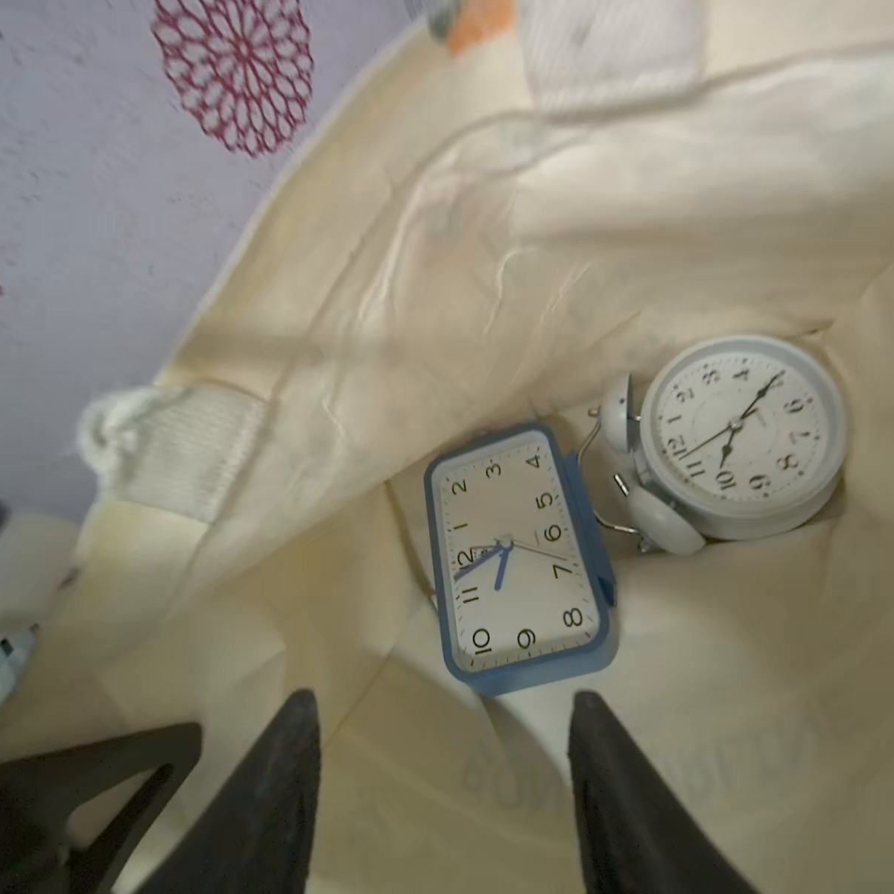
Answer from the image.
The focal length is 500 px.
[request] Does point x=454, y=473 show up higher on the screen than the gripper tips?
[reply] Yes.
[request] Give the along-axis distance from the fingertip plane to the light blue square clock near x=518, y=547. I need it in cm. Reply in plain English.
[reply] Projected onto the approach axis, the distance from the fingertips to the light blue square clock near x=518, y=547 comes to 19.1 cm.
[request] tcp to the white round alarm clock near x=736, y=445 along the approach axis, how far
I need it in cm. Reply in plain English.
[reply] The white round alarm clock near x=736, y=445 lies ahead of the gripper tips, along the gripper axis, by 19.9 cm.
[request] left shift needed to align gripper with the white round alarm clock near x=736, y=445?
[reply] no
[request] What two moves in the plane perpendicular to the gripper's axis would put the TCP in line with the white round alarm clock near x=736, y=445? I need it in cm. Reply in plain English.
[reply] The alignment correction needed for the white round alarm clock near x=736, y=445 in the tool frame is 16.8 cm to the right and 4.5 cm down.
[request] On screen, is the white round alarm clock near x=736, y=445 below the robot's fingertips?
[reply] No.
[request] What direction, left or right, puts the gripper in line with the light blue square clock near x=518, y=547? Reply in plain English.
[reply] With the gripper as reference, the light blue square clock near x=518, y=547 sits to the right.
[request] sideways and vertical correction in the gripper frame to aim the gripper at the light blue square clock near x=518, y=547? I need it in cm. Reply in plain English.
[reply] The in-plane displacement from the gripper axis to the light blue square clock near x=518, y=547 amounts to 4.4 cm to the right and 10.9 cm down.
